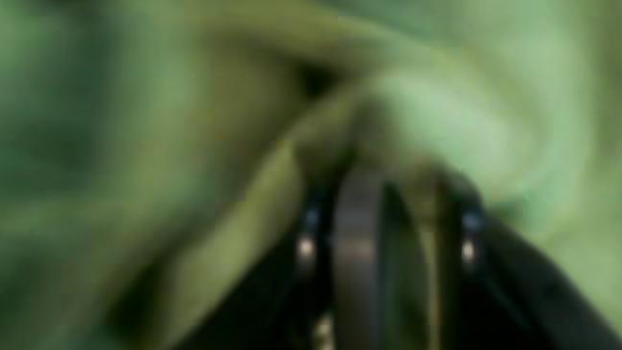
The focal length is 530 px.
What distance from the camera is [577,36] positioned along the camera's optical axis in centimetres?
12.8

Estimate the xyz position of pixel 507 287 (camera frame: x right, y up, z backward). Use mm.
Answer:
(30, -17, -76)

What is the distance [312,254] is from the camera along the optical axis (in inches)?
3.62

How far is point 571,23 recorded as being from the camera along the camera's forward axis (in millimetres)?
128

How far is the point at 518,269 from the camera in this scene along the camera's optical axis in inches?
3.09

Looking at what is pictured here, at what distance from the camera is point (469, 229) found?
0.291 feet

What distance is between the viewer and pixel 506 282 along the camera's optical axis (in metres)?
0.077

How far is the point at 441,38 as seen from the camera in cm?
13.4

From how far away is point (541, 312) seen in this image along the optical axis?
0.069 m

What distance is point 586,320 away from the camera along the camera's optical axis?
66 millimetres
